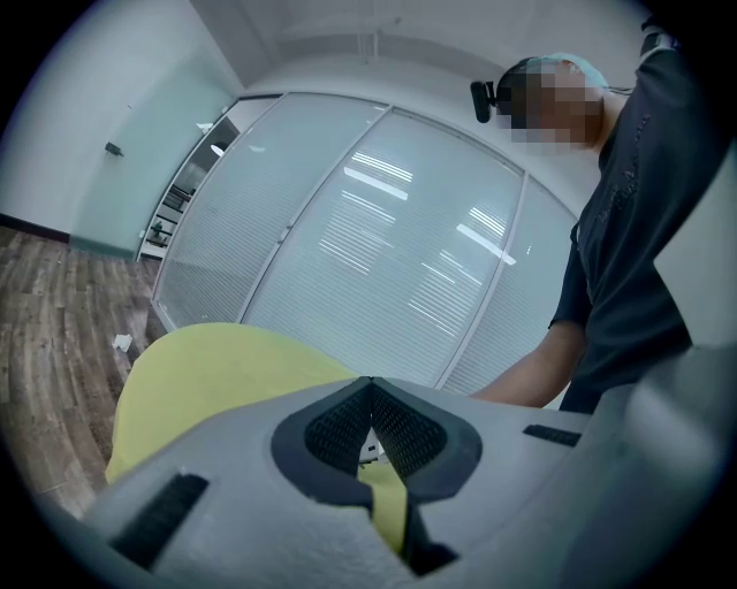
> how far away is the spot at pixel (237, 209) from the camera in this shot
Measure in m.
It's about 0.92 metres away.
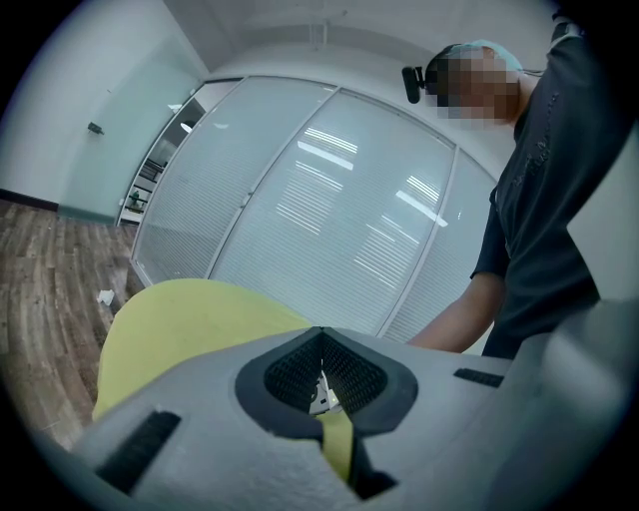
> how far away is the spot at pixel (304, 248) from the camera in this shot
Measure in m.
It's about 0.84 metres away.
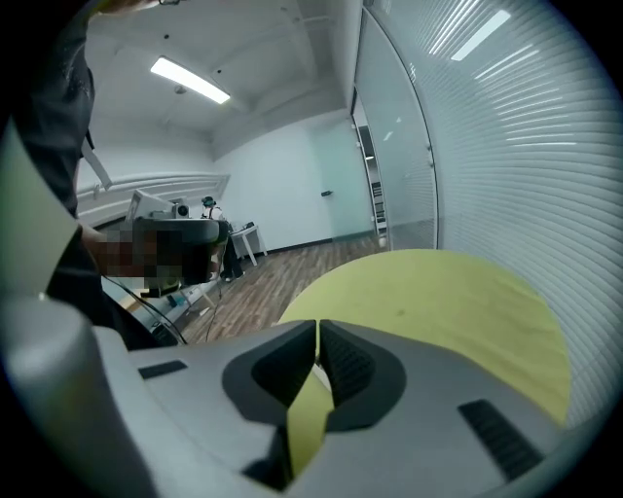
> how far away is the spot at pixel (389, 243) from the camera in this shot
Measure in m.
It's about 1.83 metres away.
